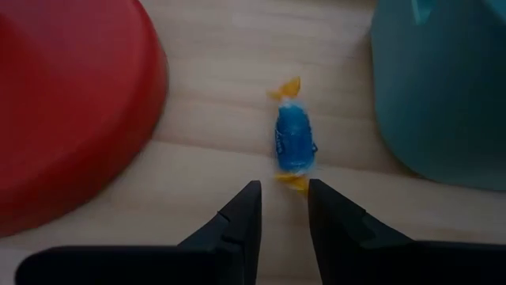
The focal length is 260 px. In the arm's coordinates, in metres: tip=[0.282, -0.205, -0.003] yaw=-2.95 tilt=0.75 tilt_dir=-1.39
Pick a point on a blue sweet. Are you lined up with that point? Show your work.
Blue sweet: at (295, 144)
Spot straight below the gripper: (277, 193)
Error right in the image ≈ 0.008 m
Error up in the image ≈ 0.021 m
Image right, in the arm's axes = (cos(yaw), sin(yaw)) = (cos(-2.95), sin(-2.95)) = (-0.982, -0.190)
Image up, in the arm's axes = (-sin(yaw), cos(yaw)) = (0.190, -0.982)
Move = error right × image right + error up × image up = 0.008 × (-0.982, -0.190) + 0.021 × (0.190, -0.982) = (-0.004, -0.022) m
Goal = tip + move = (0.282, -0.205) + (-0.004, -0.022) = (0.278, -0.227) m
Distance to move = √((-0.004)² + (-0.022)²) = 0.022 m
Lined up (within 0.02 m)? 0.022 ≥ 0.02, so no
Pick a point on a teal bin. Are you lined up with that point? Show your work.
Teal bin: at (443, 87)
Spot straight below the gripper: (277, 193)
Error right in the image ≈ 0.052 m
Error up in the image ≈ 0.027 m
Image right, in the arm's axes = (cos(yaw), sin(yaw)) = (cos(-2.95), sin(-2.95)) = (-0.982, -0.190)
Image up, in the arm's axes = (-sin(yaw), cos(yaw)) = (0.190, -0.982)
Move = error right × image right + error up × image up = 0.052 × (-0.982, -0.190) + 0.027 × (0.190, -0.982) = (-0.046, -0.036) m
Goal = tip + move = (0.282, -0.205) + (-0.046, -0.036) = (0.236, -0.241) m
Distance to move = √((-0.046)² + (-0.036)²) = 0.058 m
Lined up (within 0.02 m)? 0.058 ≥ 0.02, so no
